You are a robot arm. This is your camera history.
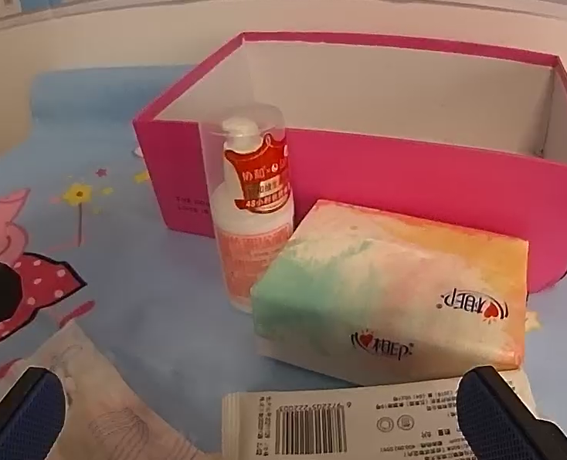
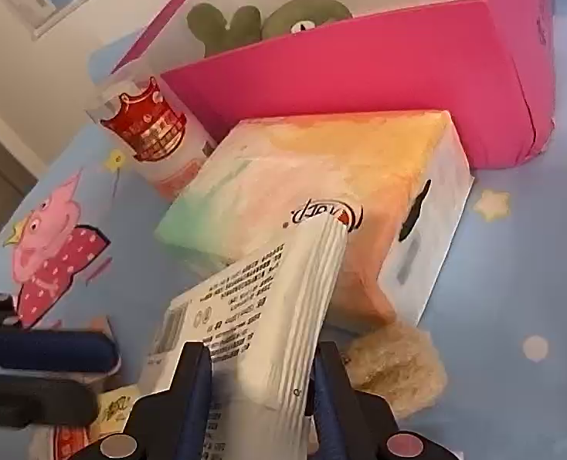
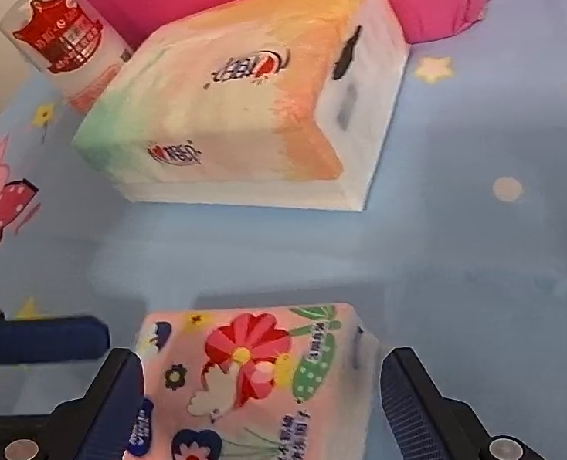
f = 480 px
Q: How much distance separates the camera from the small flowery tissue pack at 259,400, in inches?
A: 4.5 inches
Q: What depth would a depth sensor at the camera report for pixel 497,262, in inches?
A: 5.1 inches
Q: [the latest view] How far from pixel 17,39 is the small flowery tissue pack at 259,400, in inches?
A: 7.9 inches
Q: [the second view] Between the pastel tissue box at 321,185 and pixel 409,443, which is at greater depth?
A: the pastel tissue box at 321,185
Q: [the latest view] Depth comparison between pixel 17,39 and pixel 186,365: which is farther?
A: pixel 17,39
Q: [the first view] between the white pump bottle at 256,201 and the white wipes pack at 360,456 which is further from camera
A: the white pump bottle
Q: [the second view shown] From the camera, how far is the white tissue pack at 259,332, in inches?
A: 4.6 inches
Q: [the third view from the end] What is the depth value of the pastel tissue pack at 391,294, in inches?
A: 8.1 inches
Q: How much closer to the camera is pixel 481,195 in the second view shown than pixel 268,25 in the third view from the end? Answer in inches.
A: 9.8 inches
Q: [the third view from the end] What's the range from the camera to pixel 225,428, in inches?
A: 6.5 inches
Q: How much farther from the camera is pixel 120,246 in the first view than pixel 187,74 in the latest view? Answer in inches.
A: 6.9 inches
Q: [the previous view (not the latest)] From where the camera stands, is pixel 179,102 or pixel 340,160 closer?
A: pixel 340,160
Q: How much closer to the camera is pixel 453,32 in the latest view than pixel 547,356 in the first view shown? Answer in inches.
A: 1.4 inches
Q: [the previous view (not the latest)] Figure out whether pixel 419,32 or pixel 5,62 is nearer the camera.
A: pixel 419,32
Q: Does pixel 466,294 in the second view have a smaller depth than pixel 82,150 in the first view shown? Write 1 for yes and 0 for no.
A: 1
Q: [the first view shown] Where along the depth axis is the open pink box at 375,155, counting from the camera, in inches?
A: 9.8 inches
